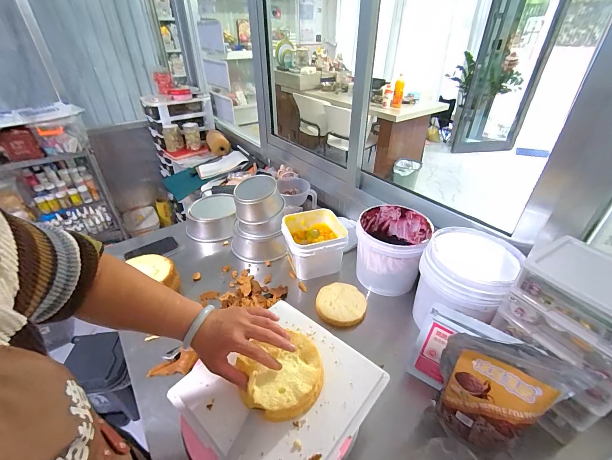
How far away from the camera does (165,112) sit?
1.59m

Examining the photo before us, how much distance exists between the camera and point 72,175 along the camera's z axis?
1.63 meters

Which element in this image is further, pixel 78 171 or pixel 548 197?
pixel 78 171

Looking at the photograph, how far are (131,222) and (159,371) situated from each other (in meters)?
1.61

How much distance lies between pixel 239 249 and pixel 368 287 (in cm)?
45.6

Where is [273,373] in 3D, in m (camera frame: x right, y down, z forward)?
(-0.051, 0.226, 0.469)

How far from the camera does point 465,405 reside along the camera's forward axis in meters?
0.49

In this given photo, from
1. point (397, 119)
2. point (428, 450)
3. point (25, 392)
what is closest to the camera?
point (25, 392)

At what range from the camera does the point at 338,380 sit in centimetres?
49.1

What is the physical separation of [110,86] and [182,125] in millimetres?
1160

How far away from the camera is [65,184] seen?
1.60 meters

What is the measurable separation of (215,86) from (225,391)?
1690 mm

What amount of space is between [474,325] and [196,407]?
0.50 meters

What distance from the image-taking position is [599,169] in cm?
63.1

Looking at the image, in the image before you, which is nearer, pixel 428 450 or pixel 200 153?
pixel 428 450

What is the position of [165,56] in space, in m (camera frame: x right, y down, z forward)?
(-1.112, -1.371, 2.351)

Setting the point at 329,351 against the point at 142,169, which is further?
the point at 142,169

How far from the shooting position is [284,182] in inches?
48.05

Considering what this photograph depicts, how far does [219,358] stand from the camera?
45.2 cm

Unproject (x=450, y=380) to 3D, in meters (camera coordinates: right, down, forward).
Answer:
(0.247, 0.257, 0.509)

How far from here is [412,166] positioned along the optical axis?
8.501ft

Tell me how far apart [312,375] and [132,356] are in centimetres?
45.9

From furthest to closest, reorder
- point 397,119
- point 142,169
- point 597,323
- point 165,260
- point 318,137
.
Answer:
point 318,137
point 397,119
point 142,169
point 165,260
point 597,323
